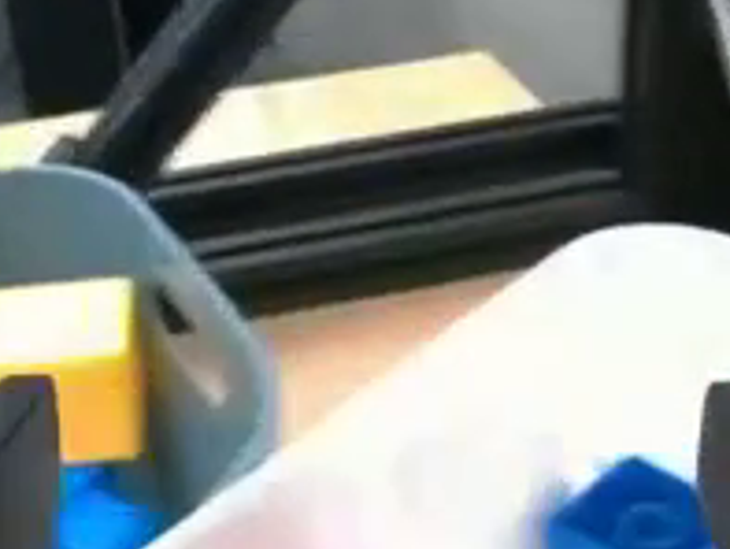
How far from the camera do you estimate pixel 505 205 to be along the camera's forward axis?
15.76 inches

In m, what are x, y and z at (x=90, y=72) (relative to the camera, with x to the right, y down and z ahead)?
(-0.187, -0.138, 0.801)

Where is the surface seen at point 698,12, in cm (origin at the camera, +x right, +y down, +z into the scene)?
(9.8, -7.8, 36.3)

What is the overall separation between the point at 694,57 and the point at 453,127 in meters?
0.093

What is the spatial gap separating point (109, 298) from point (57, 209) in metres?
0.037

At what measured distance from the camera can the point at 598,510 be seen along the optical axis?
0.874 feet

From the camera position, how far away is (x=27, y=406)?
0.313 ft

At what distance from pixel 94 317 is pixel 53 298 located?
13 millimetres

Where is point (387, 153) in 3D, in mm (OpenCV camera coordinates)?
(7, -42, 416)

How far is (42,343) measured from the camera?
0.268m

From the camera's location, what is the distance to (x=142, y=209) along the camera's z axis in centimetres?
28.1

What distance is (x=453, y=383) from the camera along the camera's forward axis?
0.234 m

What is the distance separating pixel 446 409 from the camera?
9.25 inches

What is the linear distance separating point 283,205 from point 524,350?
0.171 m

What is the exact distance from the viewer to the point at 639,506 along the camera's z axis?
268mm

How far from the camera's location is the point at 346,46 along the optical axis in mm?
2654
